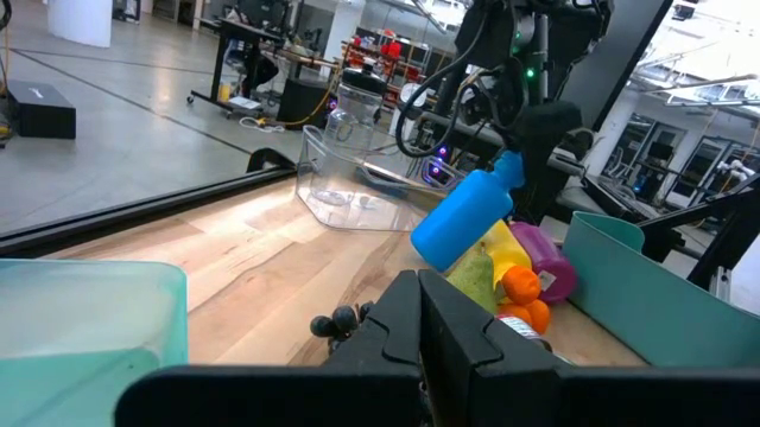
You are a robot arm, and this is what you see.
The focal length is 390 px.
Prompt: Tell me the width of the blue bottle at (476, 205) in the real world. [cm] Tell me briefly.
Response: The width of the blue bottle at (476, 205) is 6.6 centimetres.

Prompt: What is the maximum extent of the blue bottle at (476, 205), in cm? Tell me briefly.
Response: The length of the blue bottle at (476, 205) is about 17.3 centimetres.

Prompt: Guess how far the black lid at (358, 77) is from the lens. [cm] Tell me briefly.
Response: The range from the camera to the black lid at (358, 77) is 57.6 centimetres.

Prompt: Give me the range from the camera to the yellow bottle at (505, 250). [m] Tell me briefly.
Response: The yellow bottle at (505, 250) lies at roughly 0.491 metres from the camera.

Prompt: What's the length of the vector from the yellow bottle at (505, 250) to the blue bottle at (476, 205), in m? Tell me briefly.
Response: Going straight from the yellow bottle at (505, 250) to the blue bottle at (476, 205) covers 0.070 metres.

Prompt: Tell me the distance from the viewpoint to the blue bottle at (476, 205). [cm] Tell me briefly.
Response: The blue bottle at (476, 205) is at a depth of 48.2 centimetres.

